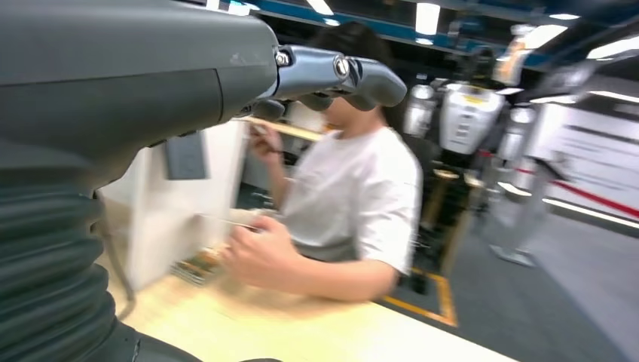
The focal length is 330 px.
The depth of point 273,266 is 45.5 centimetres.
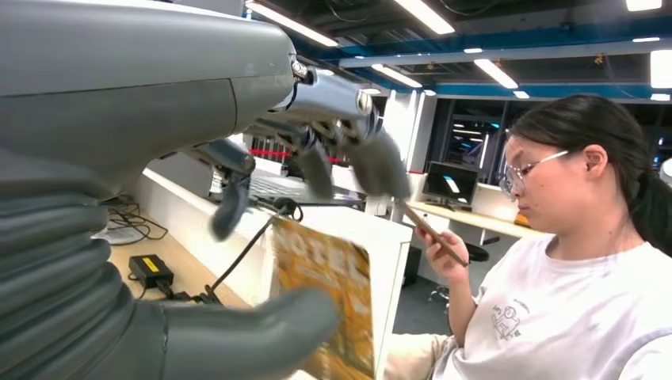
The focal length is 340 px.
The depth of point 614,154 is 51.6 centimetres.
